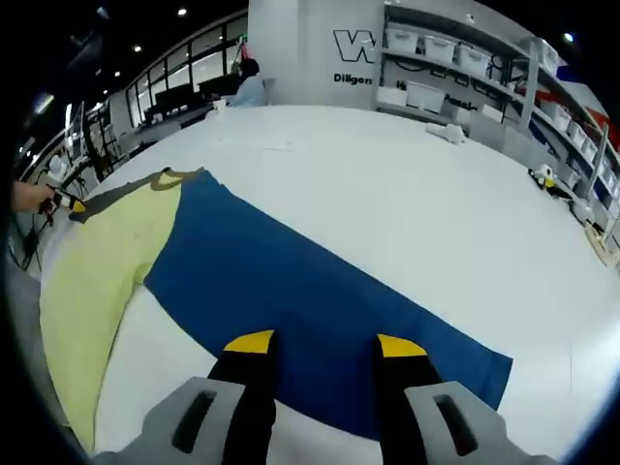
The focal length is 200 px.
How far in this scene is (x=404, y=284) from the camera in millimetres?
152

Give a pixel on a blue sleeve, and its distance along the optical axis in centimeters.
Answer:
(291, 271), 15.9 centimeters

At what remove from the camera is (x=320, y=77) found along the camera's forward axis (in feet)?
6.281

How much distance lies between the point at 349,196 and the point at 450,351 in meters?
0.193

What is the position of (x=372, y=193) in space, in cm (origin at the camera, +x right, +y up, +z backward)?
(6.3, 6.1, -24.4)

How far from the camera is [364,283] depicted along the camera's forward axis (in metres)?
0.152

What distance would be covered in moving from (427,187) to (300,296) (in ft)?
0.791

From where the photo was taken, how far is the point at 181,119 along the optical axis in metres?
1.508

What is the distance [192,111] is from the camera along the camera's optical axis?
5.140 feet

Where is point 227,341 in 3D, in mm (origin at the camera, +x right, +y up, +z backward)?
(-63, -66, -116)

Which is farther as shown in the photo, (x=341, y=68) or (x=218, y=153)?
(x=341, y=68)

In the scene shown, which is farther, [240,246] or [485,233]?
[485,233]

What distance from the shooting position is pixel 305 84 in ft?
6.612

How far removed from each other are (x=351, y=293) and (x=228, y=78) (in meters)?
3.588

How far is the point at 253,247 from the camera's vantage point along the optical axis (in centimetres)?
17.5

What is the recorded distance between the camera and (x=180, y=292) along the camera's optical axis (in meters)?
0.137

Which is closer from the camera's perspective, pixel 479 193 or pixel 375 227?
pixel 375 227

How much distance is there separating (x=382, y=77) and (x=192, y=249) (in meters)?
2.566
